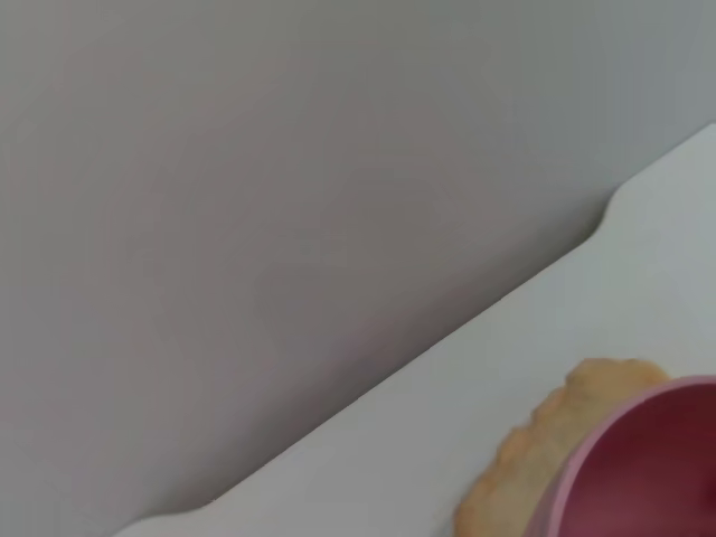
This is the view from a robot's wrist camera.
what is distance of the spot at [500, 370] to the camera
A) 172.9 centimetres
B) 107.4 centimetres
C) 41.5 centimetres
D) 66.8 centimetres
C) 41.5 centimetres
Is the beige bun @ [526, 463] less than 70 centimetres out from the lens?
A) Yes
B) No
A) Yes
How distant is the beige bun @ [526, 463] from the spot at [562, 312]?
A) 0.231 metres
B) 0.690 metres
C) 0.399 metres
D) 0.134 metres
D) 0.134 metres
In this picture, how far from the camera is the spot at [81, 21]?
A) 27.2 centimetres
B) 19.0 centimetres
A) 27.2 centimetres
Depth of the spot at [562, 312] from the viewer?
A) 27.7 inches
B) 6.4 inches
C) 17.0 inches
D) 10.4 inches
C) 17.0 inches
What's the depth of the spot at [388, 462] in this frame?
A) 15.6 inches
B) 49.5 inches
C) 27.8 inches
A) 15.6 inches
